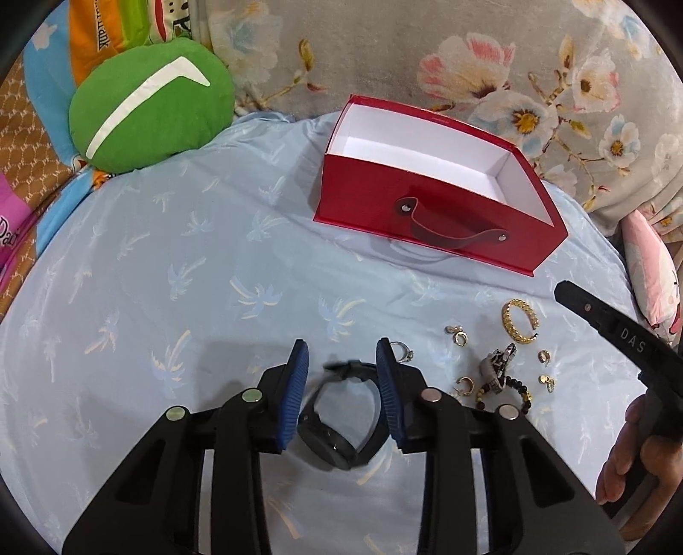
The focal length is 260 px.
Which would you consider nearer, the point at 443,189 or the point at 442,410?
the point at 442,410

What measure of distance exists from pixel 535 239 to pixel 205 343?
38.2 centimetres

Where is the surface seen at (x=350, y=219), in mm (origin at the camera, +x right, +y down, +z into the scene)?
(11, -69, 307)

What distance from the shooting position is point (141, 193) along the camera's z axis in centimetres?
29.9

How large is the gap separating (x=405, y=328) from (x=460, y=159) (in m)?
0.39

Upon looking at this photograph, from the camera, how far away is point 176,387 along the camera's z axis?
16.4cm

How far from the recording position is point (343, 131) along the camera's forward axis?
35.9 centimetres

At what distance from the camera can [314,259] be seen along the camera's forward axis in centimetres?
26.6

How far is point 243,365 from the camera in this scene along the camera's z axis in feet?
0.62

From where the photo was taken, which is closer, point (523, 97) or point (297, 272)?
point (297, 272)

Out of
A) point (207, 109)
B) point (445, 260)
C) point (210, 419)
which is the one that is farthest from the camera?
point (207, 109)

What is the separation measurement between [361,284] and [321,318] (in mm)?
54

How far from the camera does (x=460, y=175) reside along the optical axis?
426 millimetres

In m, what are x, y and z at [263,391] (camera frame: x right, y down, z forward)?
(-0.025, 0.037, 0.078)

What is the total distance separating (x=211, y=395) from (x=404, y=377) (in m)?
0.15

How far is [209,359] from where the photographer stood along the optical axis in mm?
185

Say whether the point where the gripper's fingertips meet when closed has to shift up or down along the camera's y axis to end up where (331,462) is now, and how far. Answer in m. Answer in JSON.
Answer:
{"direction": "down", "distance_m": 0.096}

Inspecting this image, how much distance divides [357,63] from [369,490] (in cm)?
60.6

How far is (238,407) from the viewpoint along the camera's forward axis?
6.7 centimetres

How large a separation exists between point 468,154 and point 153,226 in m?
0.53

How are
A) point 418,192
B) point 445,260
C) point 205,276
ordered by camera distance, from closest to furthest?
1. point 205,276
2. point 418,192
3. point 445,260

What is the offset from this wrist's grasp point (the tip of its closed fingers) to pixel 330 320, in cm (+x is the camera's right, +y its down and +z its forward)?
(-1.0, 0.2, 9.7)

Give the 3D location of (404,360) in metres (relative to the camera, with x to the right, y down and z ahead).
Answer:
(0.053, 0.070, 0.210)

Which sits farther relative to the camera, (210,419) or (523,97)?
(523,97)

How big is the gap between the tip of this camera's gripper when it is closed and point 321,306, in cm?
10.6

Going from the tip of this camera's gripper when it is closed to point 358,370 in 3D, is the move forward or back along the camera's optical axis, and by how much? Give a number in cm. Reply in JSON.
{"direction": "forward", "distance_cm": 6.7}

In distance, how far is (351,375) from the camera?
19.7 cm
